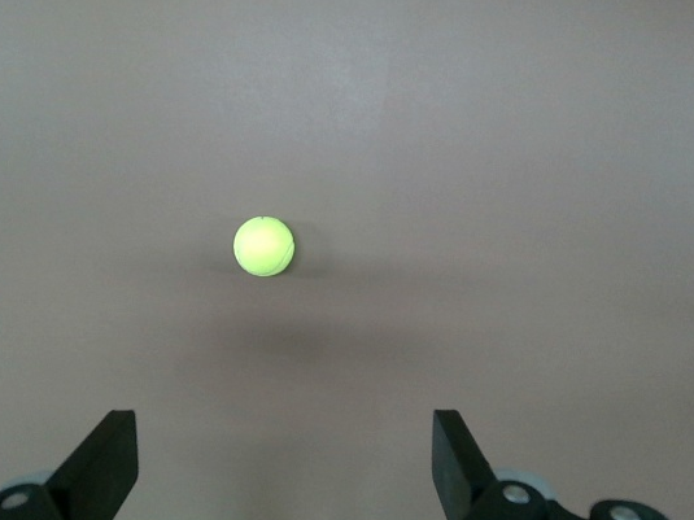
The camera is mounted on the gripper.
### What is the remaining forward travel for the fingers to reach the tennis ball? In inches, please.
14.6 inches

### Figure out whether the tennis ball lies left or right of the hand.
Left

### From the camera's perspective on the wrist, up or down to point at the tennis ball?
Up

